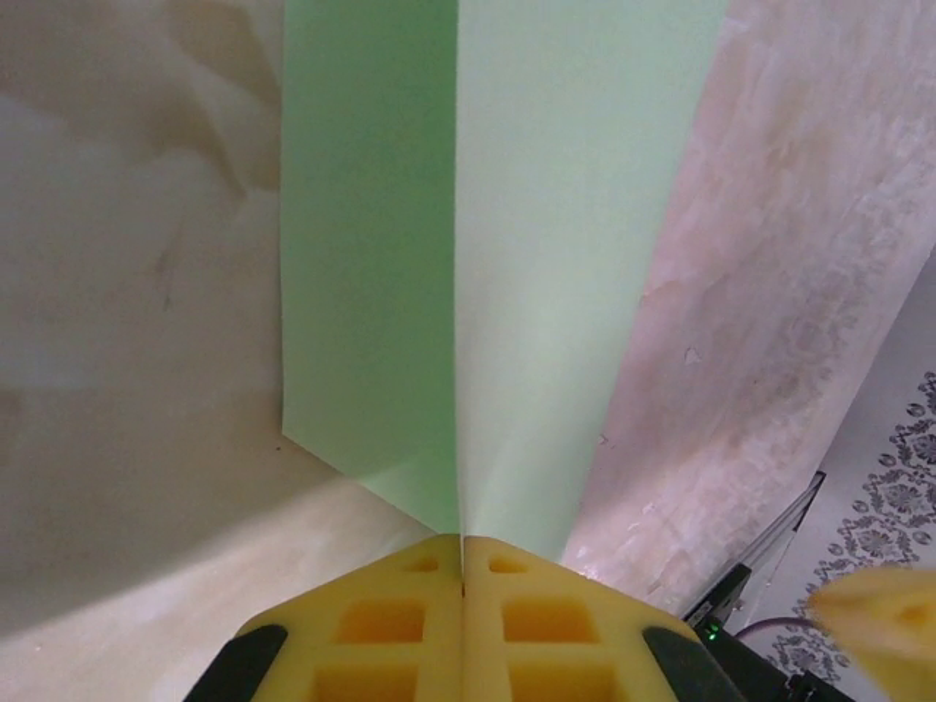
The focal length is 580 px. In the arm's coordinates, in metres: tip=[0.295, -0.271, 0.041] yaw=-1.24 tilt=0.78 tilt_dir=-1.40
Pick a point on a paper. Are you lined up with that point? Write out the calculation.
Paper: at (571, 117)
Where the gripper would land if it went straight down: (366, 483)
Error right in the image ≈ 0.042 m
Error up in the image ≈ 0.061 m
Image right, in the arm's axes = (cos(yaw), sin(yaw)) = (cos(-1.24), sin(-1.24)) = (0.325, -0.946)
Image up, in the arm's axes = (-sin(yaw), cos(yaw)) = (0.946, 0.325)
Move = error right × image right + error up × image up = 0.042 × (0.325, -0.946) + 0.061 × (0.946, 0.325) = (0.071, -0.020) m
Goal = tip + move = (0.295, -0.271) + (0.071, -0.020) = (0.366, -0.291) m
Distance to move = √(0.071² + (-0.020)²) = 0.074 m
Lined up (within 0.02 m)? 0.074 ≥ 0.02, so no
